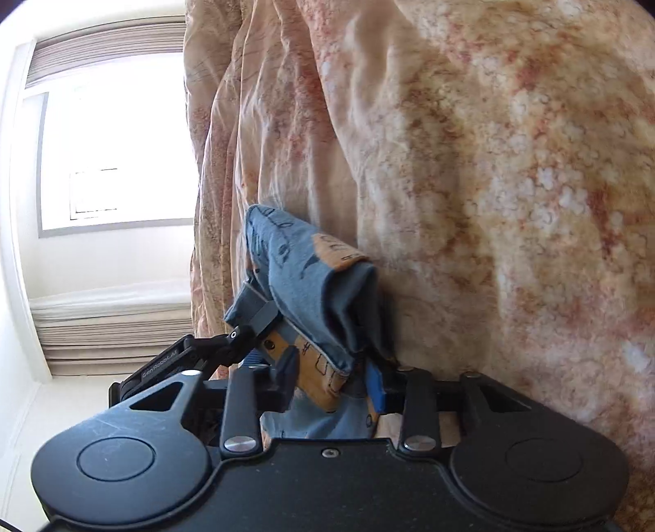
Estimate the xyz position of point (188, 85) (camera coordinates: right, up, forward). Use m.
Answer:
(-0.331, 0.456, 0.541)

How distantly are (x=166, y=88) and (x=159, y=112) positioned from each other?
263mm

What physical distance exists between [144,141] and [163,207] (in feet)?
2.385

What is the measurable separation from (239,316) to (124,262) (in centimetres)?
266.1

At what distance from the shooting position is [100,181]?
89.75 inches

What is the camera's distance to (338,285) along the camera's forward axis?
4.65 inches

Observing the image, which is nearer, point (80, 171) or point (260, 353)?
point (260, 353)

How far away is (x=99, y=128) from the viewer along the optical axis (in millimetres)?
2089

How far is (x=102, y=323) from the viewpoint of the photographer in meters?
2.150

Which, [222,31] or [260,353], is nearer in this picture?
[260,353]

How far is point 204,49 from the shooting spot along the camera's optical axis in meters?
0.492

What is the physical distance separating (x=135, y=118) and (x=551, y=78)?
10.724ft

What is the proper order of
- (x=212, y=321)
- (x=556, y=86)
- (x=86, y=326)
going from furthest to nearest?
(x=86, y=326)
(x=212, y=321)
(x=556, y=86)

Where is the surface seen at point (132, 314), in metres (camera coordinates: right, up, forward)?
(-1.744, -0.271, 2.263)

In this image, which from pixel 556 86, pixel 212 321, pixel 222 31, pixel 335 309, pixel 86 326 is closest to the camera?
pixel 556 86

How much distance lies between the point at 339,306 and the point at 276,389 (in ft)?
0.136

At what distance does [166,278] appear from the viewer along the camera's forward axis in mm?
2496

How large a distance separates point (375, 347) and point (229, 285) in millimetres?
505

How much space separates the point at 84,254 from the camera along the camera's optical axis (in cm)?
205.3

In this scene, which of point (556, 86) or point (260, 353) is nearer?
point (556, 86)

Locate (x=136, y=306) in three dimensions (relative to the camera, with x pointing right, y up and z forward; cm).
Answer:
(-169.1, -20.5, 226.1)

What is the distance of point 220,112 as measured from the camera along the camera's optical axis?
45.7cm

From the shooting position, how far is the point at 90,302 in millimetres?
2058
